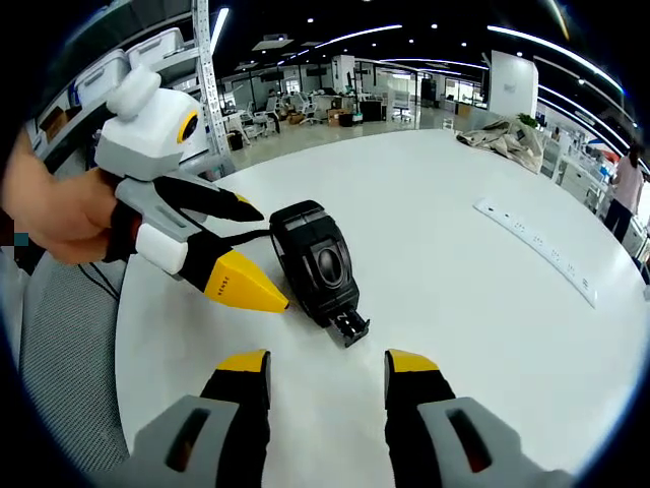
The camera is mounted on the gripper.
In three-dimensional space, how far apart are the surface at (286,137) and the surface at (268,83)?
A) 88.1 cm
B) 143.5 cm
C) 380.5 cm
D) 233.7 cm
D
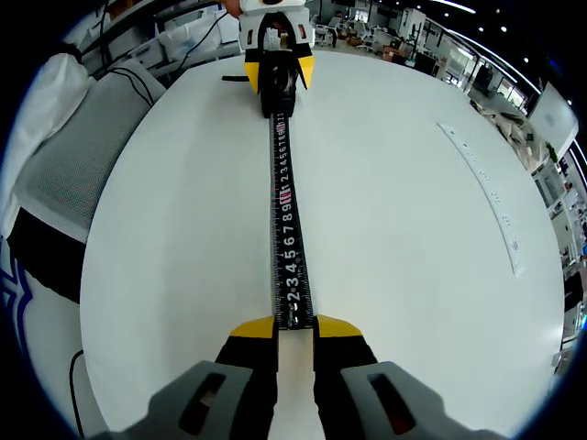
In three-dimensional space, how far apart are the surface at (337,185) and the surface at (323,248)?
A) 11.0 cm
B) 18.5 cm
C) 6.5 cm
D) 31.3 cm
C
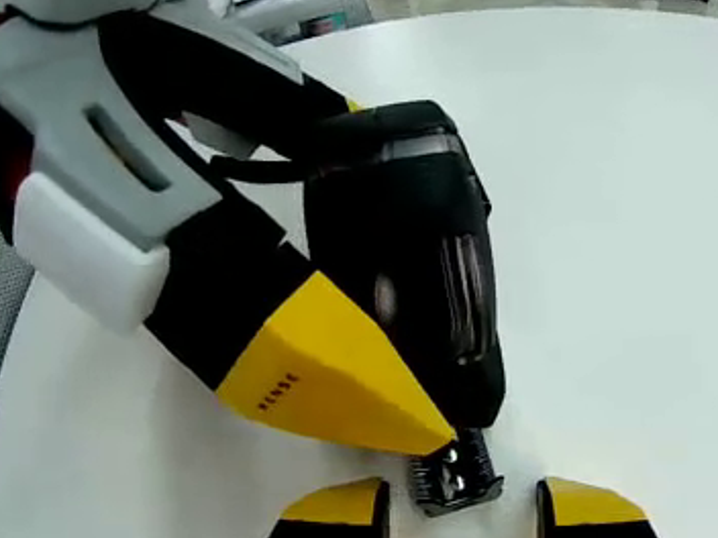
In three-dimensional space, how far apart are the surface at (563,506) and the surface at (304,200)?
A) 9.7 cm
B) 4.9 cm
A
